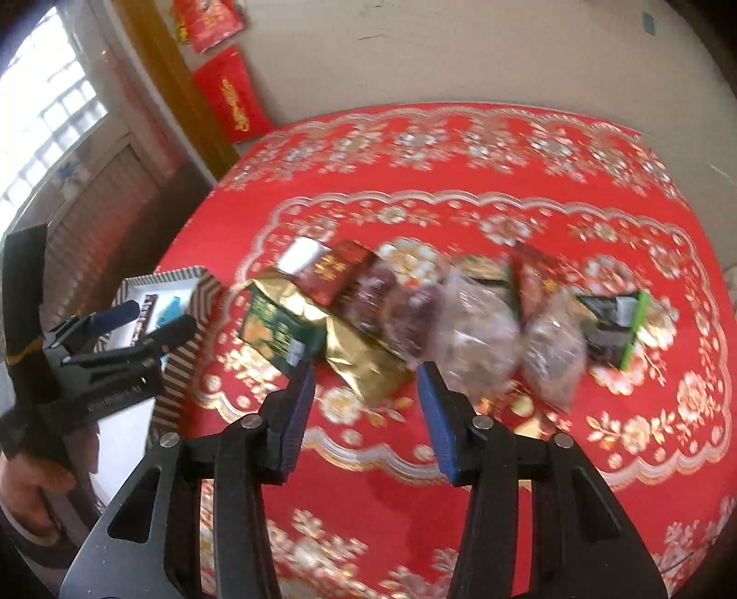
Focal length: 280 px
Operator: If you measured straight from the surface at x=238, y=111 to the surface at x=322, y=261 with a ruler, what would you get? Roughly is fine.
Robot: 60 cm.
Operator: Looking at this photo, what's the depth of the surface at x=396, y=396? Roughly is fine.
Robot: 19 cm.
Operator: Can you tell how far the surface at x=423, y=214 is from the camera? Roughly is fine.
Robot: 28 cm.
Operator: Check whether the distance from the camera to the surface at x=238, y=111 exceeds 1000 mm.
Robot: Nope.
